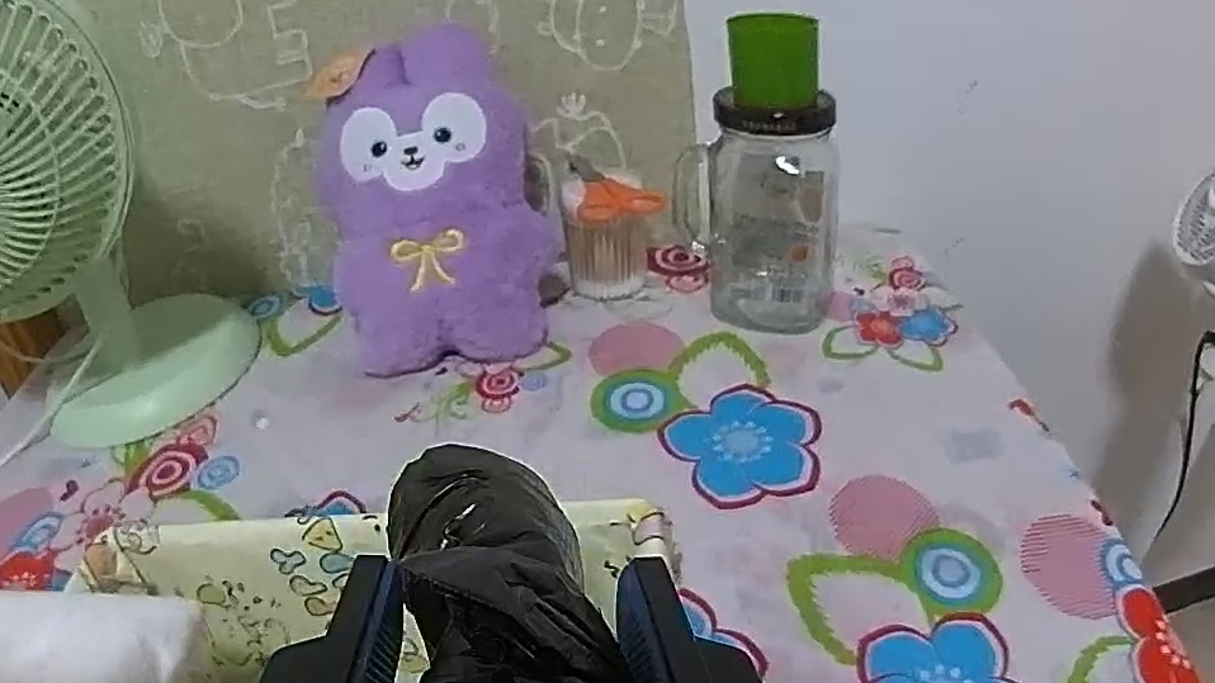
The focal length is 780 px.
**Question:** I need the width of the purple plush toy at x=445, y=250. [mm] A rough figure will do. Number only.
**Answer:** 119

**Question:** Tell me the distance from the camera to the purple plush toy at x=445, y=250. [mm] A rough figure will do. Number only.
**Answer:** 451

